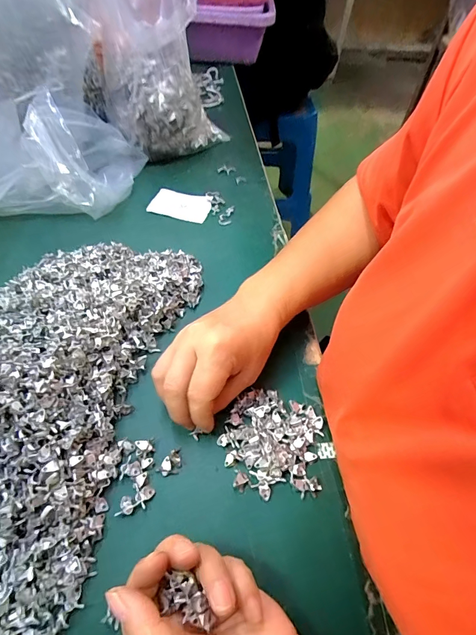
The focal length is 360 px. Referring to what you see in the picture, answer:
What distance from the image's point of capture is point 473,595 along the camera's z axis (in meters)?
0.131

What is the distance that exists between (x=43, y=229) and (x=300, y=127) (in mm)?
975

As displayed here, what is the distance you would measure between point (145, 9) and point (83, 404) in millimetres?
538

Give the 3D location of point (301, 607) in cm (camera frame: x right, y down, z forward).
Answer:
(4.1, 19.0, 22.2)

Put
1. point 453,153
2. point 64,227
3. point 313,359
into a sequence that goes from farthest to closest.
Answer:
point 64,227
point 313,359
point 453,153

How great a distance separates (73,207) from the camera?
448 millimetres

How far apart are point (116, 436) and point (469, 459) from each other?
24.0 cm

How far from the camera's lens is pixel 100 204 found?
1.456ft

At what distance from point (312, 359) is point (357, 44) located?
7.833ft

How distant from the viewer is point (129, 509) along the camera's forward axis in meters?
0.248

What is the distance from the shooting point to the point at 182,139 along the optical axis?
507 mm

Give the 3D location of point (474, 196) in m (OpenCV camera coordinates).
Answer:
(0.108, -0.055, 0.168)

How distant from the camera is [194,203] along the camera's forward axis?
48.1 centimetres

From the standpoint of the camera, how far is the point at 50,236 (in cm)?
44.1

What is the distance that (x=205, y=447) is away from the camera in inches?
11.14

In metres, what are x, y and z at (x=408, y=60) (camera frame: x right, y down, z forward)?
(1.022, -1.538, 2.259)

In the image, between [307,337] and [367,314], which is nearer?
[367,314]

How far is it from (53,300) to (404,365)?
0.286 metres

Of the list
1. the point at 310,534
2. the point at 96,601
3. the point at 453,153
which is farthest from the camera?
the point at 310,534

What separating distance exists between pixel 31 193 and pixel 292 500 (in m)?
0.448

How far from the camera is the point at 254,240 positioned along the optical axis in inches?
17.44

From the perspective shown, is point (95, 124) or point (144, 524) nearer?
point (144, 524)
